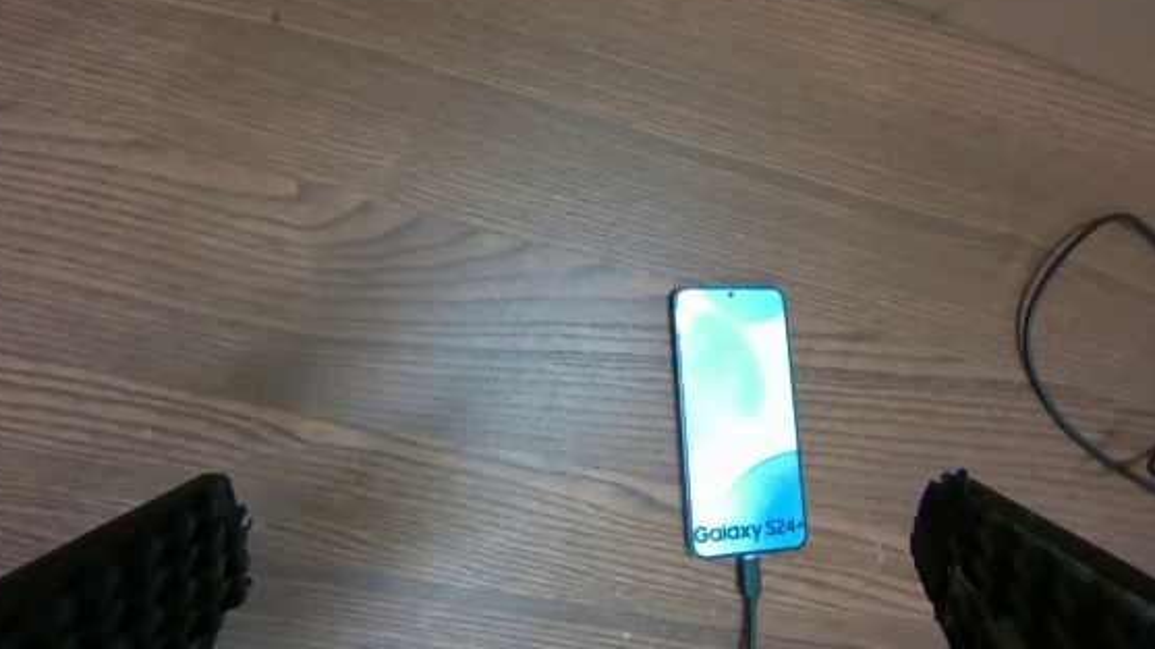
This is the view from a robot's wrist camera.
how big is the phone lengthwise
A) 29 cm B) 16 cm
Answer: B
